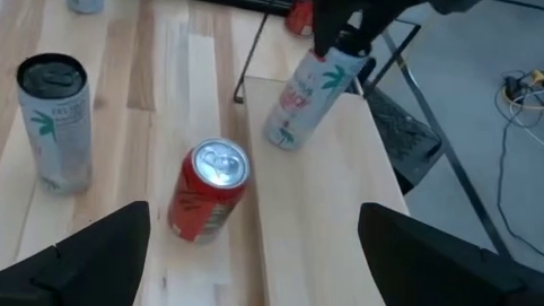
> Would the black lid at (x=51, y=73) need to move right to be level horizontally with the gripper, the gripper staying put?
yes
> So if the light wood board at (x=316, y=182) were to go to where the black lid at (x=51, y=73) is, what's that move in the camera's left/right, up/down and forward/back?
256 mm left, then 100 mm up, then 144 mm back
